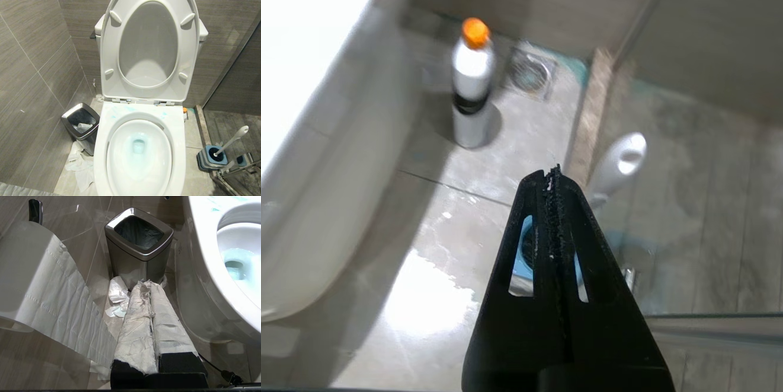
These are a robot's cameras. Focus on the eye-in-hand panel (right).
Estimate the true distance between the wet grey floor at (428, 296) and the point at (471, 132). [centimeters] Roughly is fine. 29 centimeters
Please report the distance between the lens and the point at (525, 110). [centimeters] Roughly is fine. 78 centimeters
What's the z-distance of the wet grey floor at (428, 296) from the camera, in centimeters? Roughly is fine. 64 centimeters
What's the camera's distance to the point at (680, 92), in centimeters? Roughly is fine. 81 centimeters
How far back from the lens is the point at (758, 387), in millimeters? 648 millimeters
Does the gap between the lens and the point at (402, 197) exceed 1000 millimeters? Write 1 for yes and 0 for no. 0
